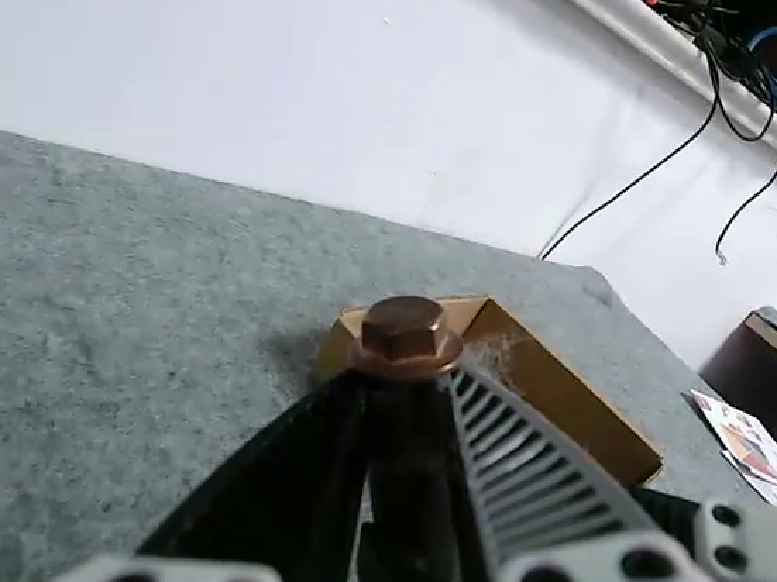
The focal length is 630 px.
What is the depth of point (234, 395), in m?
0.292
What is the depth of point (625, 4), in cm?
53.3
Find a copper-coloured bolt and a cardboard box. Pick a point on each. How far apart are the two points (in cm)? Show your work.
Copper-coloured bolt: pixel (408, 343), depth ≈ 11.6 cm
Cardboard box: pixel (556, 389), depth ≈ 42.2 cm
Difference across the image ≈ 10.7 cm
Depth difference = 42.2 − 11.6 = 30.6 cm
Distance = √(difference across the image² + depth difference²) = √(10.7² + 30.6²) = 32.4 cm
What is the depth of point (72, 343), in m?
0.270
